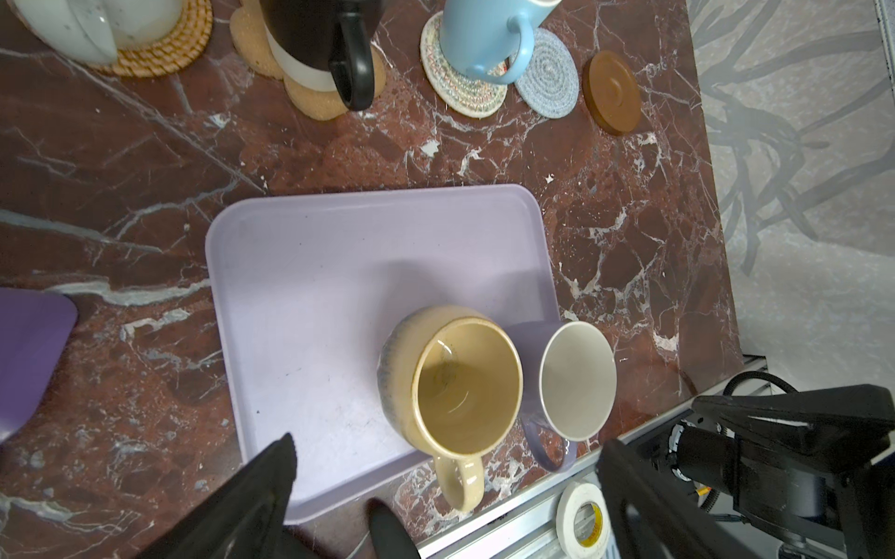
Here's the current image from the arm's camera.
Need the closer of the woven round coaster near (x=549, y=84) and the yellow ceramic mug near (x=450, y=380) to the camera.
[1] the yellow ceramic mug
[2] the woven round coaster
1
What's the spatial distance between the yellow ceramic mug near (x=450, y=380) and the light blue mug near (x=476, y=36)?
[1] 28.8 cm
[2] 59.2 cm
1
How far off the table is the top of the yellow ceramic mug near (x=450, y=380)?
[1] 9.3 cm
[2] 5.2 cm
1
